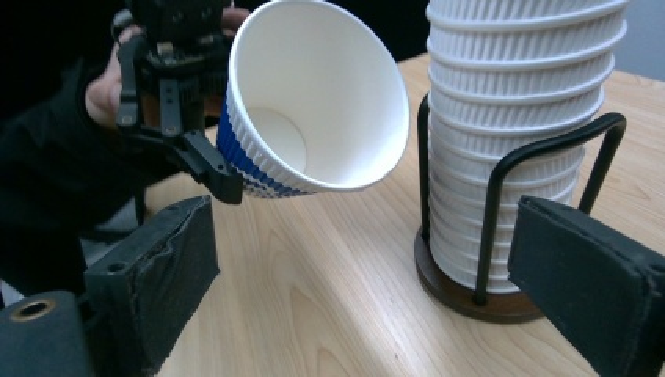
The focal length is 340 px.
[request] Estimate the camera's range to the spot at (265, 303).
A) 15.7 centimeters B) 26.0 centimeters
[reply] B)
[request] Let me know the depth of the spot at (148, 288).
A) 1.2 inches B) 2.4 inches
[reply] B)
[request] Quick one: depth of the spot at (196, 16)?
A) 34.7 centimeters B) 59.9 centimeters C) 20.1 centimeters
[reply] C)
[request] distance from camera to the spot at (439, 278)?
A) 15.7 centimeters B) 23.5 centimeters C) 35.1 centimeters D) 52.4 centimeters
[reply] B)
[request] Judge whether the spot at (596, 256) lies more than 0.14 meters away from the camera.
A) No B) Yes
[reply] A)
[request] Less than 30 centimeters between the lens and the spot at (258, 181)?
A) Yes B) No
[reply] A)
